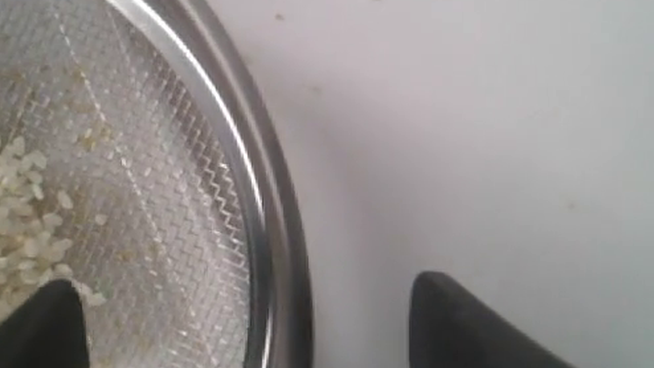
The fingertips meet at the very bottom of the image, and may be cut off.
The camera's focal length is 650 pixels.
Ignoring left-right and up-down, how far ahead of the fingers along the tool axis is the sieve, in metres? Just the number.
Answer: 0.078
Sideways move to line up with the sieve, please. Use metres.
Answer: 0.051 left
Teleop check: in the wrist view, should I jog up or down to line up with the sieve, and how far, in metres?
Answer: 0.053 up
